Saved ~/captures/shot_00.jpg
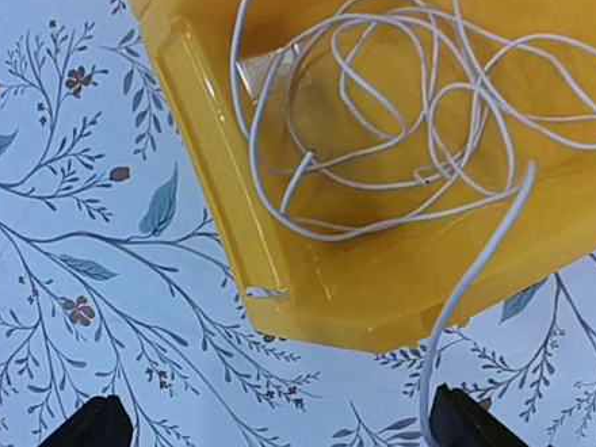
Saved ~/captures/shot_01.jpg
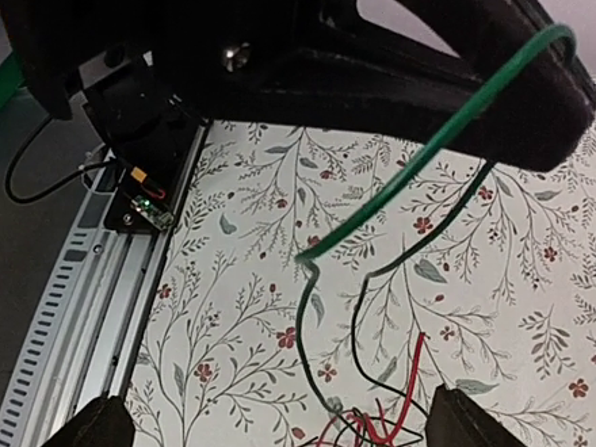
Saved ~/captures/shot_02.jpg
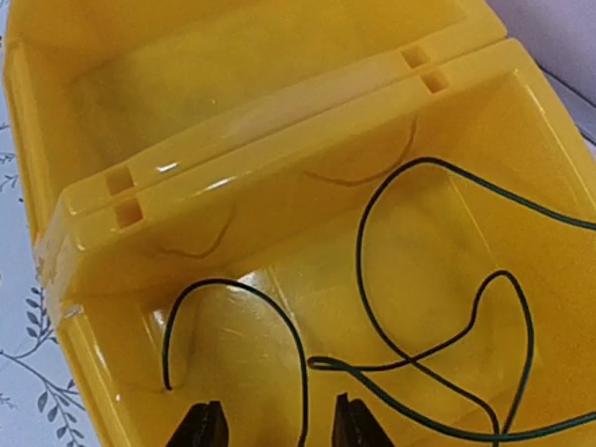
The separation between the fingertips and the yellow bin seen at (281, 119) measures 3 inches.
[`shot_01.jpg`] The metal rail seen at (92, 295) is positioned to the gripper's left.
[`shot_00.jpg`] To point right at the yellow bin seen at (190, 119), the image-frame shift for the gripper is up.
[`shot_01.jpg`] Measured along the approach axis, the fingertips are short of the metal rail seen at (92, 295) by 11 inches.
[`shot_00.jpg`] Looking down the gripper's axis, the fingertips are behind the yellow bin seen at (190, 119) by 3 inches.
